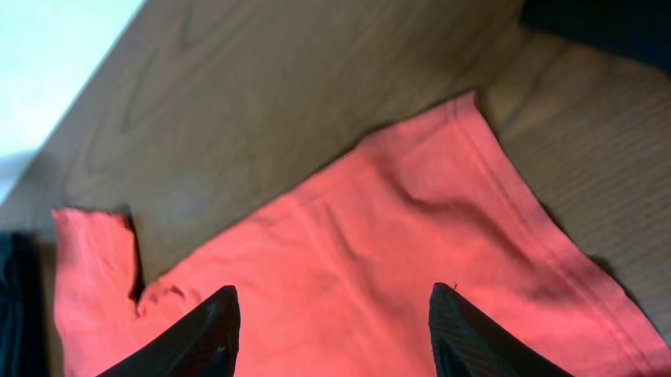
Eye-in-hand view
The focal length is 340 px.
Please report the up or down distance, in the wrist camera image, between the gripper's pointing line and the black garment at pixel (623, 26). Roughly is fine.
up 7 centimetres

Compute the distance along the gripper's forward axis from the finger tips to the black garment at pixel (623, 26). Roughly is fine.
12 centimetres

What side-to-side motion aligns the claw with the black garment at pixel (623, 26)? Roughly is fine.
right 15 centimetres

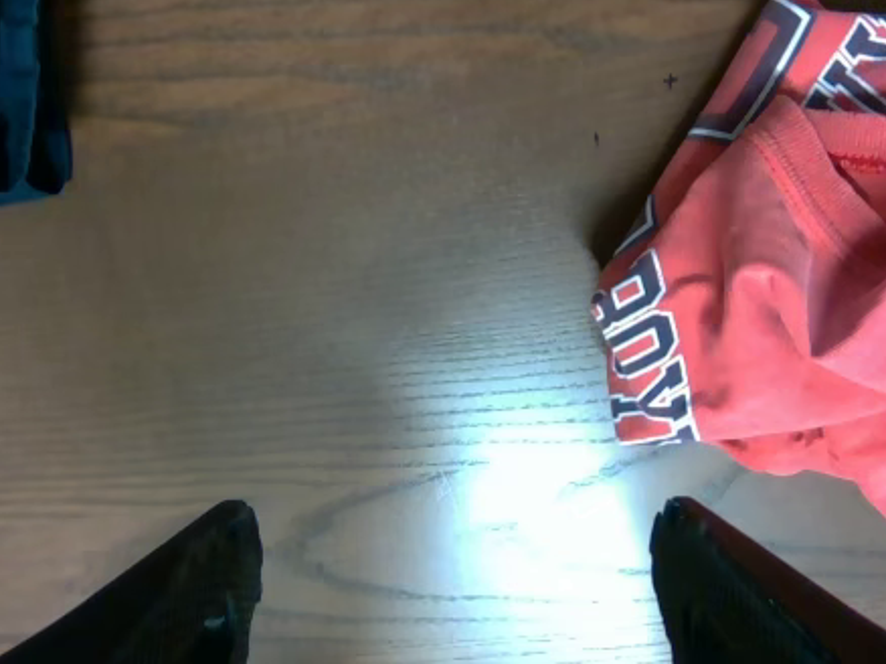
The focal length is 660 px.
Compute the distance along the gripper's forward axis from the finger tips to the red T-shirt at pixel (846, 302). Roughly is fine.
12 centimetres

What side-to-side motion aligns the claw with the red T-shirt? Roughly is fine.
right 13 centimetres

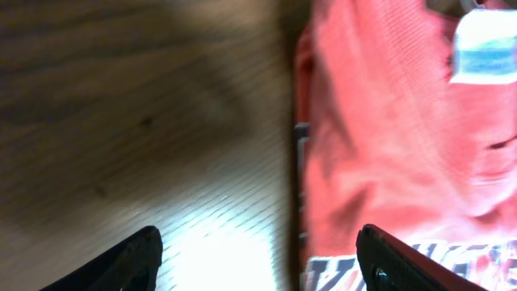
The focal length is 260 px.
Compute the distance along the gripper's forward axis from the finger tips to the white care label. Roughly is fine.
8 centimetres

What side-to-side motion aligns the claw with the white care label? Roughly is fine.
right 12 centimetres

